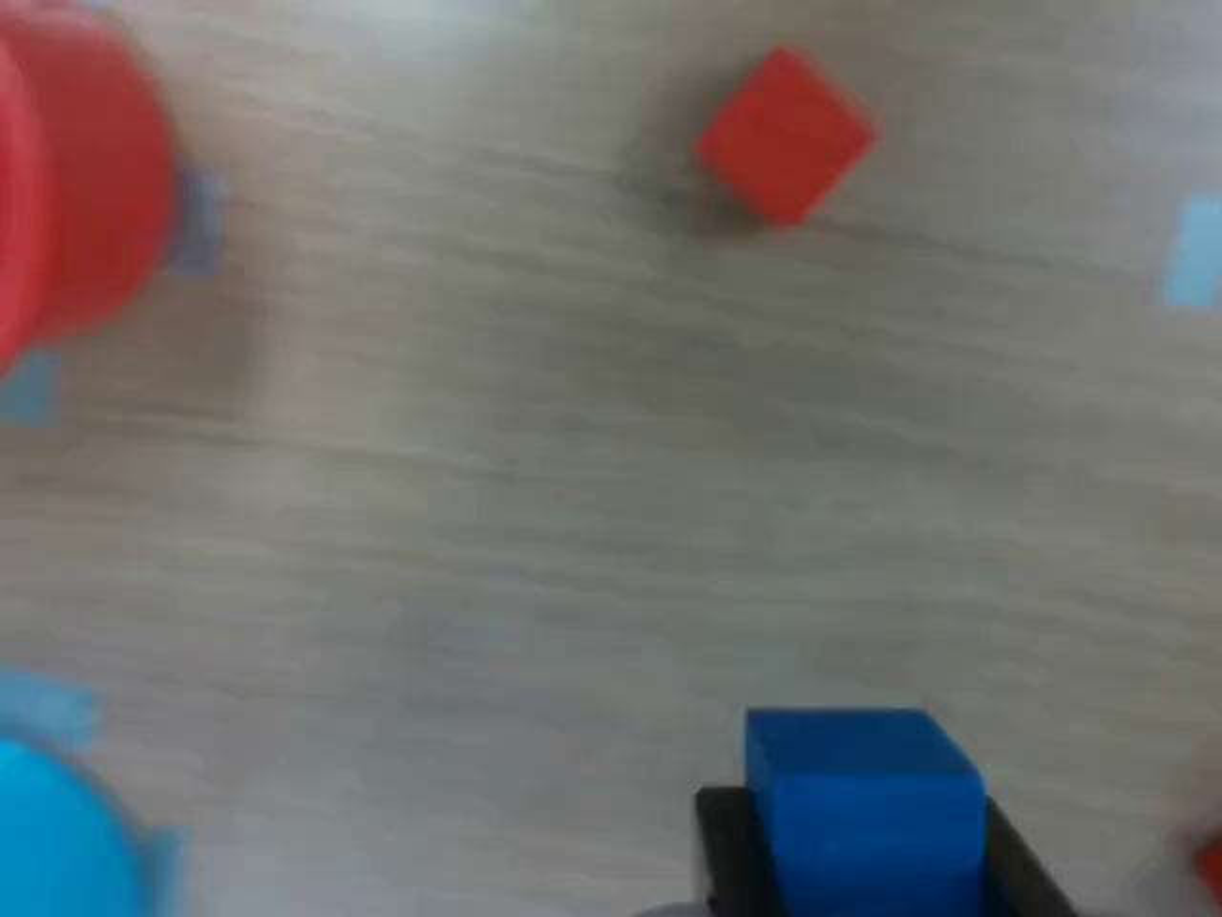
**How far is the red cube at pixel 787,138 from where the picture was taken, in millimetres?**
223

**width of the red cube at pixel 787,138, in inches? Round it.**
1

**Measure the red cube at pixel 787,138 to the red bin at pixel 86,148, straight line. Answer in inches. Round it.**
5

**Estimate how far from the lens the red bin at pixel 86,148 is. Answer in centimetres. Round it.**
20

